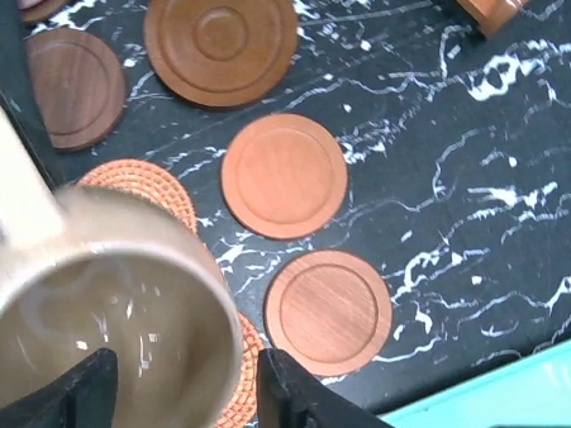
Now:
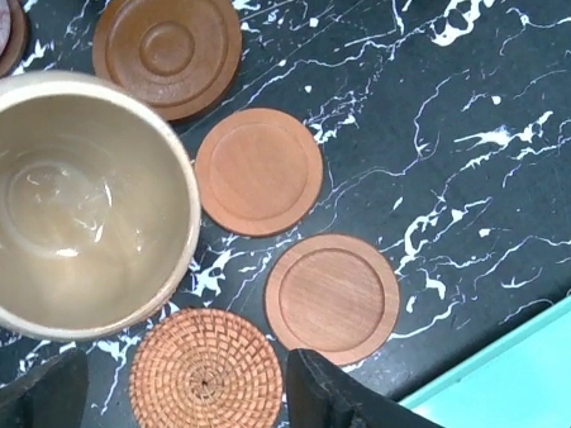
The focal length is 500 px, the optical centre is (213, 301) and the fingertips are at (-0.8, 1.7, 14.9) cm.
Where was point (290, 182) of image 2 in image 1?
[313, 194]
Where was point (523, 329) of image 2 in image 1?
[491, 375]
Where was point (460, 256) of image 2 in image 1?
[450, 297]
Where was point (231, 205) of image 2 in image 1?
[252, 203]
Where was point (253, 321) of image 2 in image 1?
[251, 318]
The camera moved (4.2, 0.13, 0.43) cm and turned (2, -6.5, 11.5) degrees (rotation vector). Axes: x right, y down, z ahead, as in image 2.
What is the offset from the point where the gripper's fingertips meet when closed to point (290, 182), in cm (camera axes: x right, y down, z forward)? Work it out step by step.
In image 1: (313, 194)
Lens distortion: small
Without the rotation = (313, 194) rotated by (-2, 6.5, -11.5) degrees = (350, 186)
Shift in x = 350 - 290 = 60 px
Pixels from centre = 350 - 213 = 137 px
Depth = (focal length * move right - pixels from centre * move ahead) / shift = (500 * 4.2 - 137 * 0.43) / 60 = (2100 - 58.91) / 60 = 2041.09 / 60 = 34.0 cm
Right of the camera = (x - centre x) * depth / focal length = (290 - 213) * 34.0 / 500 = 5.2 cm
Down from the camera = (y - centre y) * depth / focal length = (182 - 301) * 34.0 / 500 = -8.1 cm
Offset = (right, down, depth) - fingertips = (5.2, -8.1, 34.0) - (-0.8, 1.7, 14.9) = (6.0, -9.8, 19.1) cm
Would closing now pinch that exact spot? no
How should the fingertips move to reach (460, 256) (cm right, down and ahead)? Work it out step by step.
In image 1: (450, 297)
Lens distortion: small
Without the rotation = (450, 297) rotated by (-2, 6.5, -11.5) degrees = (519, 259)
Shift in x = 519 - 460 = 59 px
Pixels from centre = 519 - 213 = 306 px
Depth = (focal length * move right - pixels from centre * move ahead) / shift = (500 * 4.2 - 306 * 0.43) / 59 = (2100 - 131.58) / 59 = 1968.42 / 59 = 33.4 cm
Right of the camera = (x - centre x) * depth / focal length = (460 - 213) * 33.4 / 500 = 16.5 cm
Down from the camera = (y - centre y) * depth / focal length = (256 - 301) * 33.4 / 500 = -3.0 cm
Offset = (right, down, depth) - fingertips = (16.5, -3.0, 33.4) - (-0.8, 1.7, 14.9) = (17.3, -4.7, 18.5) cm
Would closing now pinch that exact spot? no
